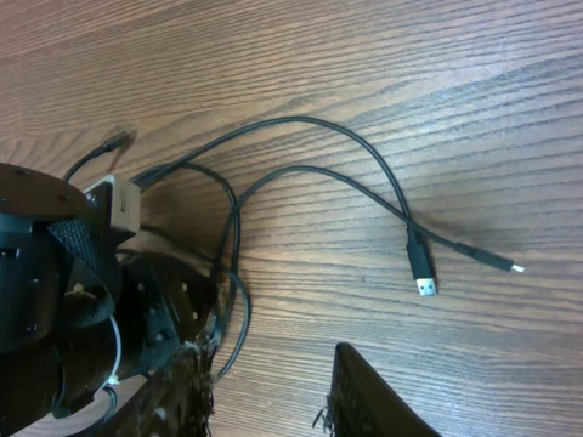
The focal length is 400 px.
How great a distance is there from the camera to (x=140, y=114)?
35.6cm

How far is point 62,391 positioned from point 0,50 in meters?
0.411

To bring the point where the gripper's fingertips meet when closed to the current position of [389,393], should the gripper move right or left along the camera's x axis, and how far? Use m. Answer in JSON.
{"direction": "right", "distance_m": 0.021}

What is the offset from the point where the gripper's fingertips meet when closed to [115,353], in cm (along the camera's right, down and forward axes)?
(-9.4, 4.1, 12.0)

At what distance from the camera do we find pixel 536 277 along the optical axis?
0.259 metres

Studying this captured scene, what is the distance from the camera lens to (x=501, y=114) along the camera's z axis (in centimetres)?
25.7

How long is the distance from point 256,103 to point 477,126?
162 millimetres

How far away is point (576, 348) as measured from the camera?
0.839 ft

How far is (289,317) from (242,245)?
7.1 centimetres

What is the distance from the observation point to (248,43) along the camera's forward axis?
0.312 meters

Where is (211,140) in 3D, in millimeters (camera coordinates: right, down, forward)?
(-68, -67, 332)

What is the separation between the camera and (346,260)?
0.302 meters

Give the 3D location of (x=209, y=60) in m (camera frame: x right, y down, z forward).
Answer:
(-0.069, -0.133, 0.326)

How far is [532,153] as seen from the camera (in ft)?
0.830

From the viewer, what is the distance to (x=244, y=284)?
33.6 centimetres

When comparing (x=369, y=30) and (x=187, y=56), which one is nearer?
(x=369, y=30)

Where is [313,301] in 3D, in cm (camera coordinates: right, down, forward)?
(1.8, 6.6, 31.5)

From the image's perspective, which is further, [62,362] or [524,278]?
[524,278]

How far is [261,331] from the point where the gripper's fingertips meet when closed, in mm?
249

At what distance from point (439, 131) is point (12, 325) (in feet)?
0.856

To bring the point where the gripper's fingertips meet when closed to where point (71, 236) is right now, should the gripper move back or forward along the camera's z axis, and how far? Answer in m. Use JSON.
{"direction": "forward", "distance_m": 0.054}

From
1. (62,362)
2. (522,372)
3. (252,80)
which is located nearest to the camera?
(62,362)

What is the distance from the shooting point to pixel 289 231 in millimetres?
316

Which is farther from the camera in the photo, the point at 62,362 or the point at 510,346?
the point at 510,346

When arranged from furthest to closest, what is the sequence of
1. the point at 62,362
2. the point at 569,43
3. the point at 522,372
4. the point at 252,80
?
the point at 252,80, the point at 522,372, the point at 569,43, the point at 62,362

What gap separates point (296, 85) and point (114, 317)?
0.207 m
